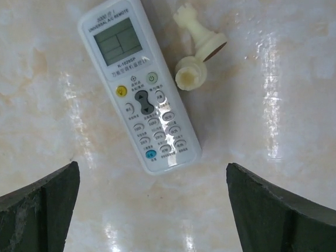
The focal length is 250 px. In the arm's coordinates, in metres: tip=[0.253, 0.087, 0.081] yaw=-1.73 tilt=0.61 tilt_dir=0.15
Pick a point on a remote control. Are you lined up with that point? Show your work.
Remote control: at (139, 84)
Where the gripper would land if lowered straight down: (166, 141)
Error right in the picture: about -0.020 m
Error up in the picture: about 0.043 m
Picture right, in the arm's axes = (cos(yaw), sin(yaw)) = (cos(-1.73), sin(-1.73)) = (-0.159, -0.987)
Picture up, in the arm's axes = (-sin(yaw), cos(yaw)) = (0.987, -0.159)
Move = error right * picture right + error up * picture up = -0.020 * (-0.159, -0.987) + 0.043 * (0.987, -0.159) = (0.046, 0.013) m
Goal = tip + move = (0.253, 0.087) + (0.046, 0.013) = (0.299, 0.100) m
Distance to move = sqrt(0.046^2 + 0.013^2) = 0.048 m
Lined up (within 0.02 m)? 0.048 >= 0.02, so no
